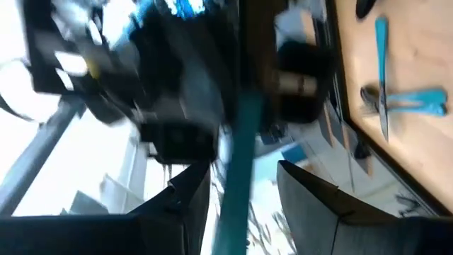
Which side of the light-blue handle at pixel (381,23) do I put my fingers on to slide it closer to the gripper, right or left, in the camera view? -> right
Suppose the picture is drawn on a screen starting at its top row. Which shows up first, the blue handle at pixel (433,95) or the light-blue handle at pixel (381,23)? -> the light-blue handle
